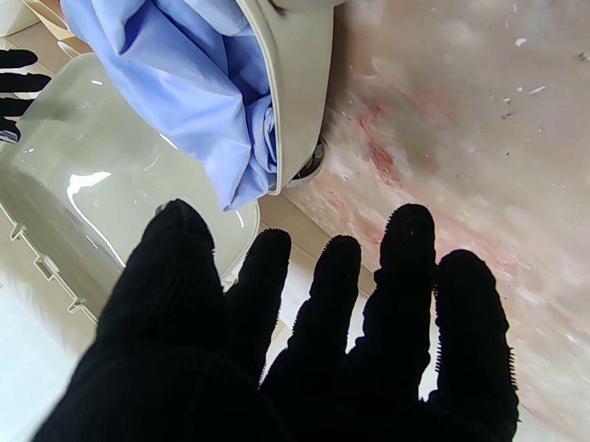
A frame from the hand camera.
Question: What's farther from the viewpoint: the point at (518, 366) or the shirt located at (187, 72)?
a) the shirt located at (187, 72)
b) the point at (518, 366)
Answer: b

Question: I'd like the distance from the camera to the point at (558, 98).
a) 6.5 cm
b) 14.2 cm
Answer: b

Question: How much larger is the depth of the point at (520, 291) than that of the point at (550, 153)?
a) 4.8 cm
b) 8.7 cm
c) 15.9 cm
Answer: b

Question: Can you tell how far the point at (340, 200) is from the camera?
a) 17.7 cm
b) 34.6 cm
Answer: b

